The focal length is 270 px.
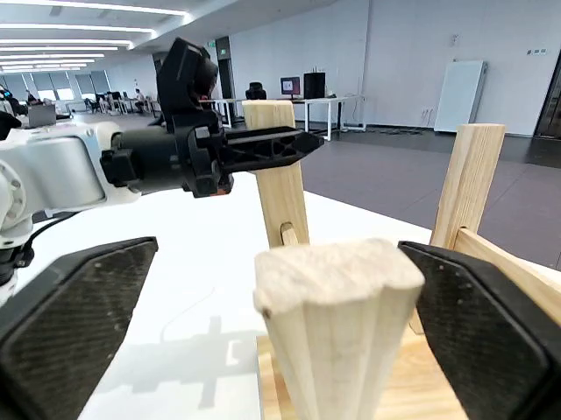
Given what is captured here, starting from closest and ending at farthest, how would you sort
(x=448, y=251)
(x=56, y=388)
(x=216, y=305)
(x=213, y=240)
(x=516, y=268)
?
(x=56, y=388), (x=448, y=251), (x=516, y=268), (x=216, y=305), (x=213, y=240)

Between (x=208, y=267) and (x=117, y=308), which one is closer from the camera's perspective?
(x=117, y=308)

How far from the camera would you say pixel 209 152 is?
0.178m

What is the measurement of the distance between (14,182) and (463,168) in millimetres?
308

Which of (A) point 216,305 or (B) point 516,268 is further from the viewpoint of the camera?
(A) point 216,305

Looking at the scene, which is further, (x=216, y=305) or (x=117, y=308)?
(x=216, y=305)

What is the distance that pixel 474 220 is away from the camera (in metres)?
0.215

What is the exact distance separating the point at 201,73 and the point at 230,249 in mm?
305

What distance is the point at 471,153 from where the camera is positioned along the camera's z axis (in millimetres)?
190

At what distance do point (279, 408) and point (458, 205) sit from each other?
211 millimetres

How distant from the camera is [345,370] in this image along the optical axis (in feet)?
0.286

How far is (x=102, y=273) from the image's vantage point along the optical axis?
0.236ft

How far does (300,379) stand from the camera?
3.64 inches

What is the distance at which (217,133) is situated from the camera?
18.1 cm

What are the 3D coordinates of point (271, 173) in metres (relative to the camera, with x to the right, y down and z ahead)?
(-0.006, -0.038, 0.192)

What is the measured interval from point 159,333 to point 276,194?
8.82 inches

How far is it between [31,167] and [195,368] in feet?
0.714

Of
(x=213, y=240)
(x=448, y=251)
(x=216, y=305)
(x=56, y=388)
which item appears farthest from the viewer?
(x=213, y=240)

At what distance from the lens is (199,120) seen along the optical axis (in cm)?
18.2

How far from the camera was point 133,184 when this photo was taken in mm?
188

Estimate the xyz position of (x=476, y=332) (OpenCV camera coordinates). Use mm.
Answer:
(48, 26, 65)

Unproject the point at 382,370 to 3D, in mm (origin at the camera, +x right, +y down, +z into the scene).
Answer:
(37, 52, 96)

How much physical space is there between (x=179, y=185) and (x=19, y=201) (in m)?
0.102
